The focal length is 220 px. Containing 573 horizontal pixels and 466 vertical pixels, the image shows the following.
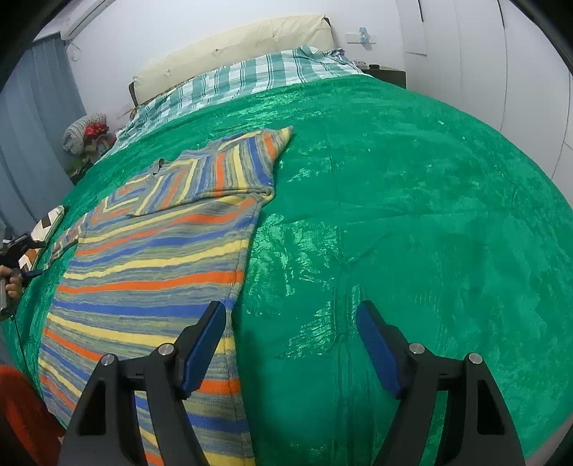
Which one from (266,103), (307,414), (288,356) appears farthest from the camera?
(266,103)

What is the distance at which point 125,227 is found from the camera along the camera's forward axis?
0.901ft

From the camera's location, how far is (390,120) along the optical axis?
1.034ft

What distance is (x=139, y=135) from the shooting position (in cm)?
108.9

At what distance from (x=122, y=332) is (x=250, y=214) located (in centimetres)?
17.2

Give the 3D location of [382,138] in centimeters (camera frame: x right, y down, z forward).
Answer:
(13.8, -15.9, 27.8)

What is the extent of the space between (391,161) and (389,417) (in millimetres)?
260

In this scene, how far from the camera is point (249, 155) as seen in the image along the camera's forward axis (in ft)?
0.93

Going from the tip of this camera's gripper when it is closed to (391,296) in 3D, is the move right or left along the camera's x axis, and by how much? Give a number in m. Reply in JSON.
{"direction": "right", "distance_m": 0.070}

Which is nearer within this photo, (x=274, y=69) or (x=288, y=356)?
(x=288, y=356)

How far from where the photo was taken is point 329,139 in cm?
30.2

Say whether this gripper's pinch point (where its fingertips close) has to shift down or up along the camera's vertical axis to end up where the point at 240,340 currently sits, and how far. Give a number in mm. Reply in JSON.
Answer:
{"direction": "down", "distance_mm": 28}

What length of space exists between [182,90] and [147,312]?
1591mm

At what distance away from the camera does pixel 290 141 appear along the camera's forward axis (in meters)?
0.32

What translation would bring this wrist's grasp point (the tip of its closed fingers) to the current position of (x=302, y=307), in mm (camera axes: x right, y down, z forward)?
(8, 6, 19)

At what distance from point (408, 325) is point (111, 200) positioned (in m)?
0.56

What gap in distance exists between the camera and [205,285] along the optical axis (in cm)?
16.3

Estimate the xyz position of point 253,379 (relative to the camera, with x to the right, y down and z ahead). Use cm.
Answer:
(-2.3, 8.5, 12.1)

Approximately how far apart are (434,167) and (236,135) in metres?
0.33

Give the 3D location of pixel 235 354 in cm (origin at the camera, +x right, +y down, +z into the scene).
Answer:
(-3.5, 7.0, 12.8)

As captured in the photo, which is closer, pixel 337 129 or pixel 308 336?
pixel 308 336

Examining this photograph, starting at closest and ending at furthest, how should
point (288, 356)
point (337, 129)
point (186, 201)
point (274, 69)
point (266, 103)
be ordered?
point (288, 356), point (186, 201), point (337, 129), point (266, 103), point (274, 69)

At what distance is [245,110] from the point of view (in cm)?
54.8

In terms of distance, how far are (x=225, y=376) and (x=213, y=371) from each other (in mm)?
10

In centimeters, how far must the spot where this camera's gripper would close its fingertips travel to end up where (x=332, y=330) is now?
3.2

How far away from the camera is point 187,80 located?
117.9cm

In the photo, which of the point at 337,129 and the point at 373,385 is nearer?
the point at 373,385
